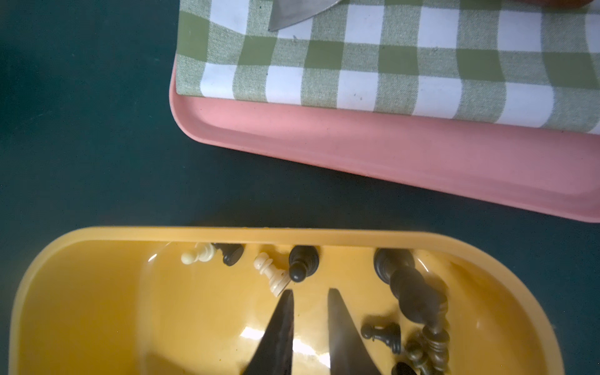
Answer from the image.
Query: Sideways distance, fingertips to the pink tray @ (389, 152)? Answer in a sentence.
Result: Relative to the jaws, the side-to-side position of the pink tray @ (389, 152) is 5.6 cm to the right.
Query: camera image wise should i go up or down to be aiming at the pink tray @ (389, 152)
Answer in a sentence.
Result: In the camera picture, the jaws need to travel toward the pink tray @ (389, 152) by going up.
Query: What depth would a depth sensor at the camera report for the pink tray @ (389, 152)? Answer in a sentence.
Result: From the viewpoint of this photo, the pink tray @ (389, 152) is 14.0 cm away.
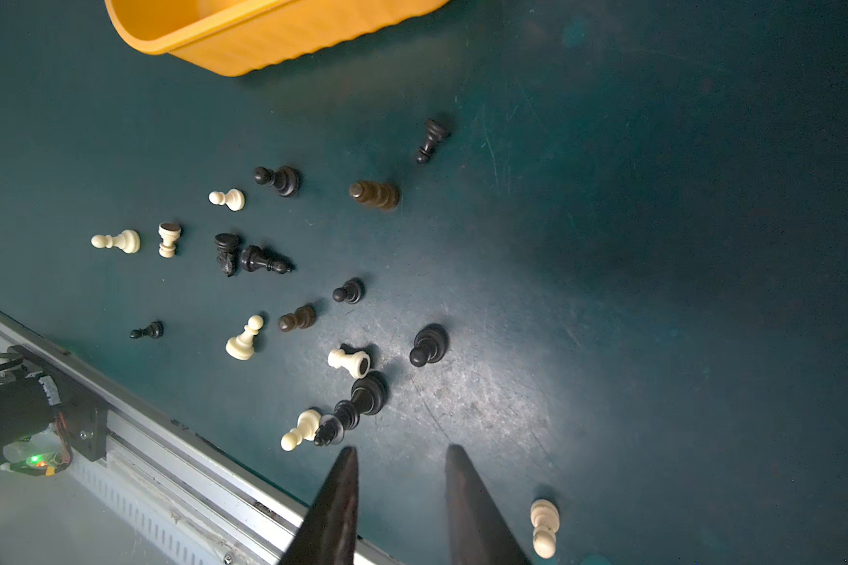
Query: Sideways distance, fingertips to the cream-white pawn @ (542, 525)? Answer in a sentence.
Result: Relative to the jaws, the side-to-side position of the cream-white pawn @ (542, 525) is 8.5 cm to the right.
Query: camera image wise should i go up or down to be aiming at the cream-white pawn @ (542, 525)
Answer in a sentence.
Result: In the camera picture, the jaws need to travel toward the cream-white pawn @ (542, 525) by going down.
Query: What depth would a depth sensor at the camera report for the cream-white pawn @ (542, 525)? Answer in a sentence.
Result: From the viewpoint of this photo, the cream-white pawn @ (542, 525) is 18.5 cm away.
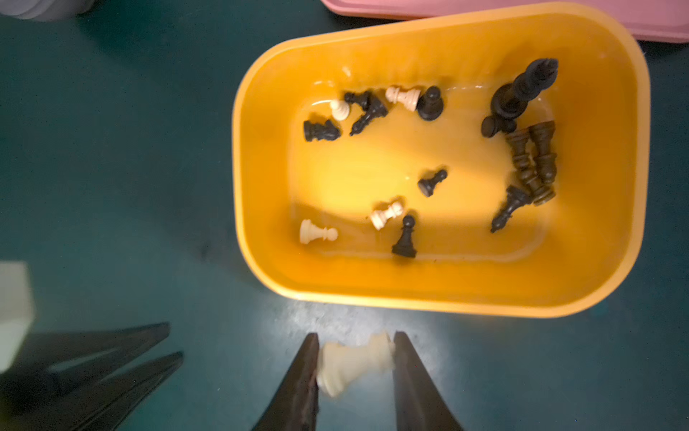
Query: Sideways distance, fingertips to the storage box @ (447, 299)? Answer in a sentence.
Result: Relative to the jaws, the side-to-side position of the storage box @ (447, 299) is 6.1 cm to the right.
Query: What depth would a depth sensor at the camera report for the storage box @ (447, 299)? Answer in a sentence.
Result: From the viewpoint of this photo, the storage box @ (447, 299) is 15.2 cm away.
